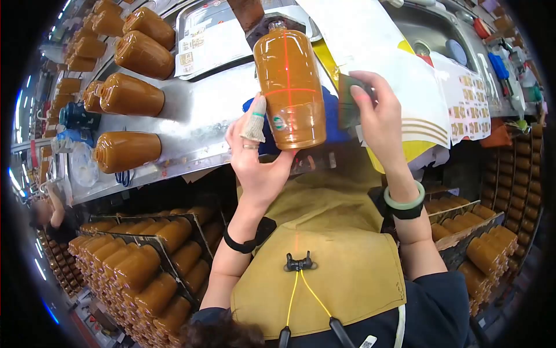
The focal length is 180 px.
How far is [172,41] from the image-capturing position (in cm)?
32.1

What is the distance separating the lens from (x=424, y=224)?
233mm

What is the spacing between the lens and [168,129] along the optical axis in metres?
0.36

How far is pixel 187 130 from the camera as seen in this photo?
355 millimetres

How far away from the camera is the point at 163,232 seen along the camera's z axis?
47.5 centimetres

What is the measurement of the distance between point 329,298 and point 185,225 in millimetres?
592

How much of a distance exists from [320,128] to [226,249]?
280 millimetres

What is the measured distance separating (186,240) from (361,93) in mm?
703

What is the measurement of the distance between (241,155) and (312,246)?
5.84 inches

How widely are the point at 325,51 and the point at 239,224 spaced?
0.36 metres

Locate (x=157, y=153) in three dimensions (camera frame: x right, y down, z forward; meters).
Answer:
(-0.303, -0.036, 0.350)

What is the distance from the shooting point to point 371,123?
0.683 ft

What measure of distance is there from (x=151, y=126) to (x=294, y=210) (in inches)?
16.53

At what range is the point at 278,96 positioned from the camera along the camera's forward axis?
0.684 ft

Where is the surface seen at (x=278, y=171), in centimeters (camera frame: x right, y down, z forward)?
(-0.7, 0.5, 24.6)

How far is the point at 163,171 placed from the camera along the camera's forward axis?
367 mm

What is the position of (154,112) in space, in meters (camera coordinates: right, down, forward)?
(-0.316, -0.137, 0.335)

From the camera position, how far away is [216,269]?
0.31 meters
